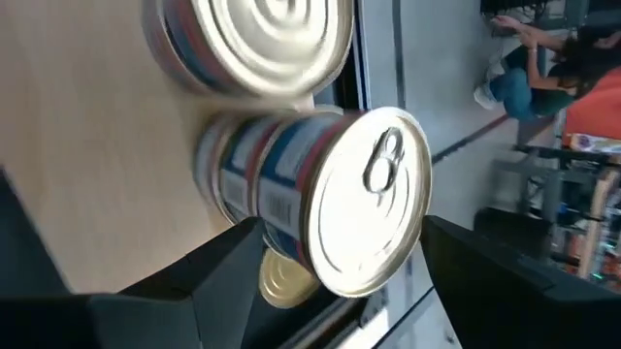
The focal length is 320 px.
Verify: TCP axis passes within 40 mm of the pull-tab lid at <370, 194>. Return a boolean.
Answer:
true
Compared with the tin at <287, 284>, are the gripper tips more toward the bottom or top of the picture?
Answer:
top
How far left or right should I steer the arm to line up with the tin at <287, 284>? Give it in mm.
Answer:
39 mm to the left
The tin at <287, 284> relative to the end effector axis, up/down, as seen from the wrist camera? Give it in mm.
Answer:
152 mm down
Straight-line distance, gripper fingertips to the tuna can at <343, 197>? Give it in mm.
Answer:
27 mm
